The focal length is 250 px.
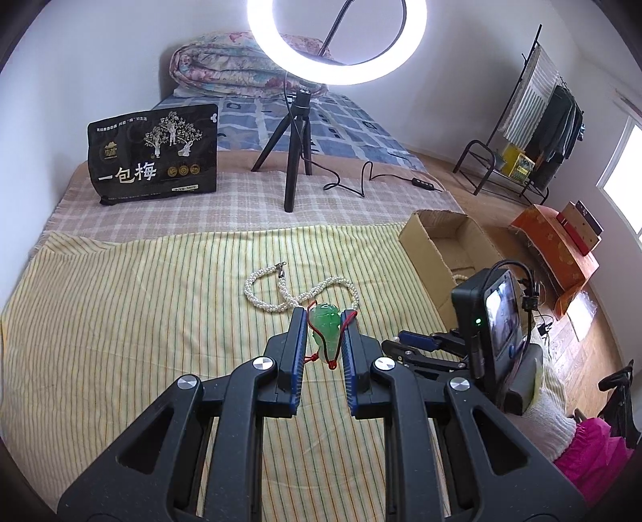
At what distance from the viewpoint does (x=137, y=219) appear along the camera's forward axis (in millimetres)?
302

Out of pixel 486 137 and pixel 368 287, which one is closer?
pixel 368 287

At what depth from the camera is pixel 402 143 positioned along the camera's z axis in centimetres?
179.8

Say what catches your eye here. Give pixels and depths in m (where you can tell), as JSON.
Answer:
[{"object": "pearl necklace", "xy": [281, 289]}, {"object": "green pendant", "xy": [325, 329], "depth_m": 0.113}]

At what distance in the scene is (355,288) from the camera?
12.93 inches

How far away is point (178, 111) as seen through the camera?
0.925 ft

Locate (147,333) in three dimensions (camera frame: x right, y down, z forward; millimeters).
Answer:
(-189, 87, 207)

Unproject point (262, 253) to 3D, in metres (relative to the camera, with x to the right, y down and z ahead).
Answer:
(-0.080, 0.001, 0.326)

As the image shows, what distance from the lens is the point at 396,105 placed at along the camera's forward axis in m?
1.526

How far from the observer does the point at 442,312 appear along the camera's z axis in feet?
1.055

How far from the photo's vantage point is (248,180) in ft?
1.423

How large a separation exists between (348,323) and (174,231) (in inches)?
12.20

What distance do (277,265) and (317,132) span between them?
0.596 meters

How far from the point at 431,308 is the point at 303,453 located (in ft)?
0.859

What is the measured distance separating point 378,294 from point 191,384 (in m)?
0.293

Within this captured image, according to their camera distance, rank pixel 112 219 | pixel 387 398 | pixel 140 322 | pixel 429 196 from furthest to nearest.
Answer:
pixel 429 196, pixel 112 219, pixel 140 322, pixel 387 398

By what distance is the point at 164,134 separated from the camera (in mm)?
292

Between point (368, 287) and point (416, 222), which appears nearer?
point (368, 287)
